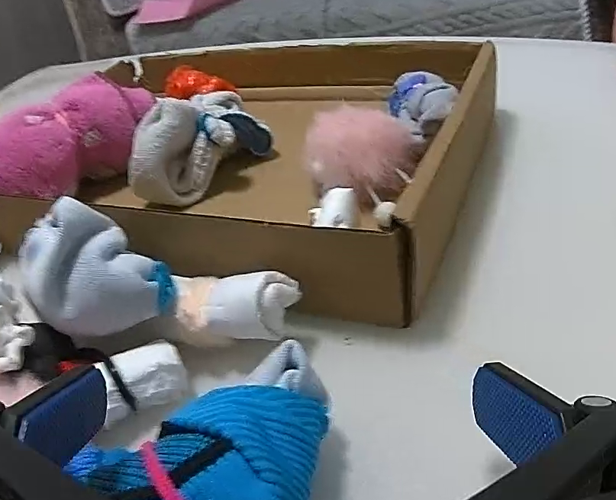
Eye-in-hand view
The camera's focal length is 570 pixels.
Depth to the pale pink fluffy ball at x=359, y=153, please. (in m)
Its depth is about 0.28 m.

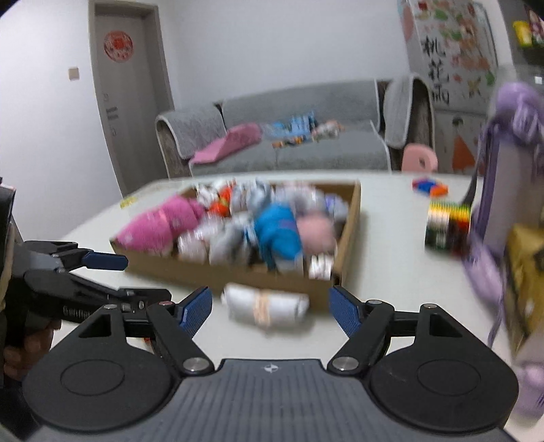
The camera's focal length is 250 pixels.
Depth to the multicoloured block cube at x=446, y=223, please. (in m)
Its depth is about 0.22 m.

